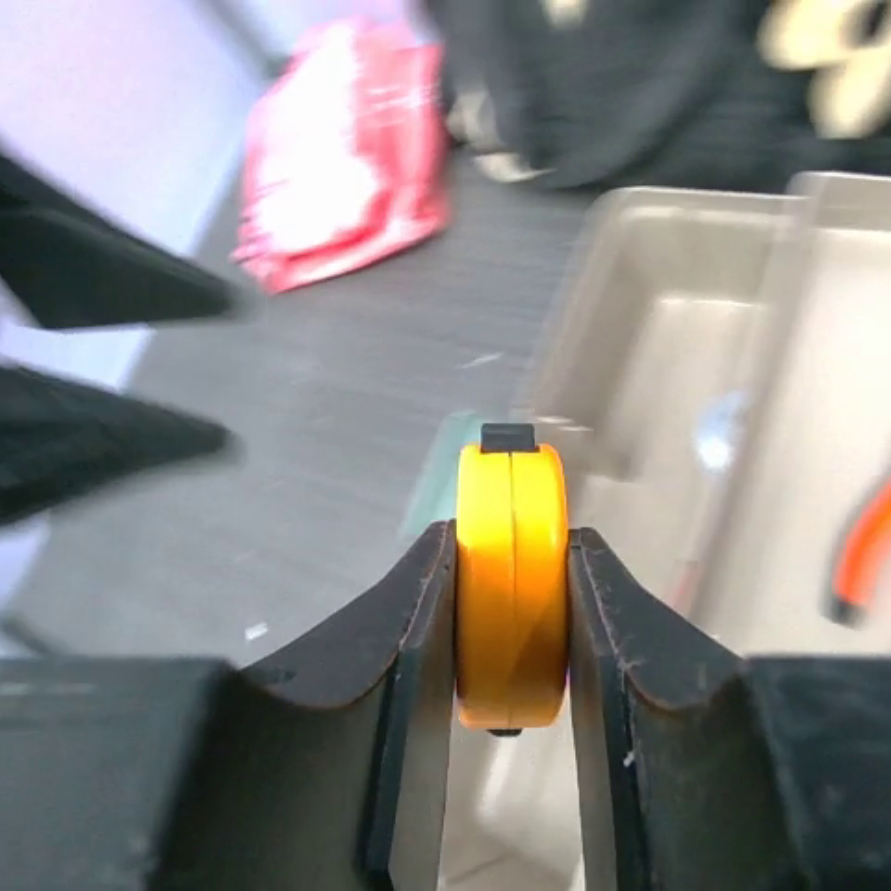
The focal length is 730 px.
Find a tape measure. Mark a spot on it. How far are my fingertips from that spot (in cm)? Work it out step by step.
Where the fingertips would meet: pixel (514, 541), depth ≈ 14.9 cm
Tape measure: pixel (511, 502), depth ≈ 12.9 cm
Forward = object depth − fingertip depth = 12.9 − 14.9 = -2.0 cm
Right of the fingertips ≈ 0.0 cm
Down from the fingertips ≈ -0.9 cm
Straight-line distance = √(forward² + right² + down²) = √((-2.0)² + 0.0² + (-0.9)²) = 2.2 cm
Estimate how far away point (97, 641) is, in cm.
66.8
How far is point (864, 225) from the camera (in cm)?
36.8
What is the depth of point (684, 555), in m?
0.48
